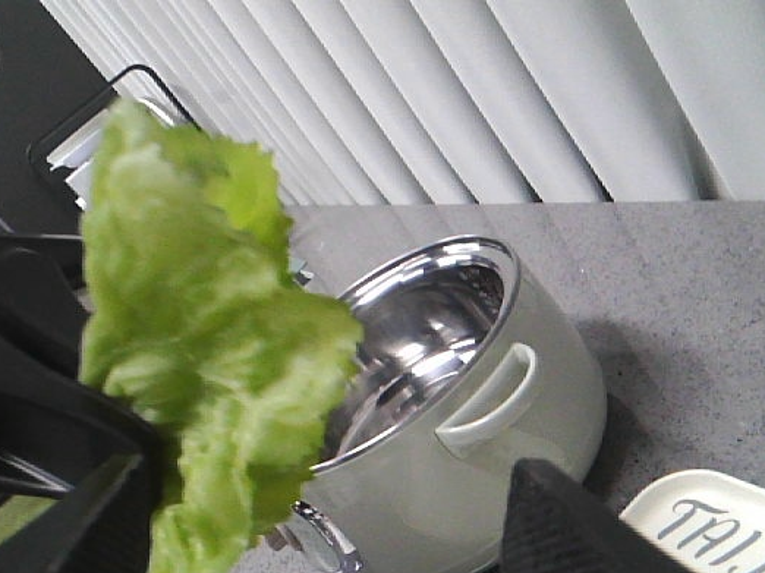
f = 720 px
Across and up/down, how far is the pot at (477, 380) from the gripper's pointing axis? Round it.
9 cm to the right, 10 cm down
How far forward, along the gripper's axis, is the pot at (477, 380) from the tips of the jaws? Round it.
~27 cm
